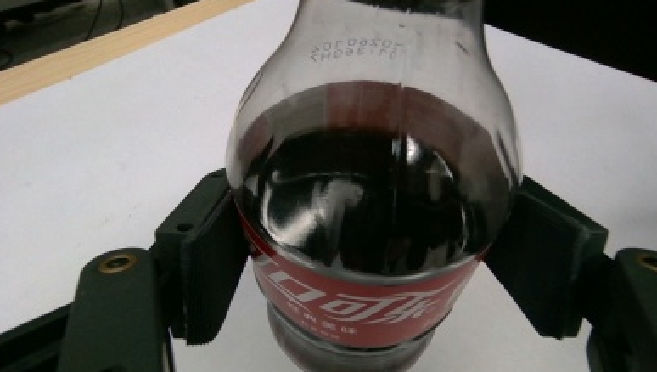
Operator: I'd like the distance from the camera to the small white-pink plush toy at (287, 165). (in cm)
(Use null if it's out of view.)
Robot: null
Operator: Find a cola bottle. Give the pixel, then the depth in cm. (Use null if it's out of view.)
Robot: (376, 194), 7.0 cm
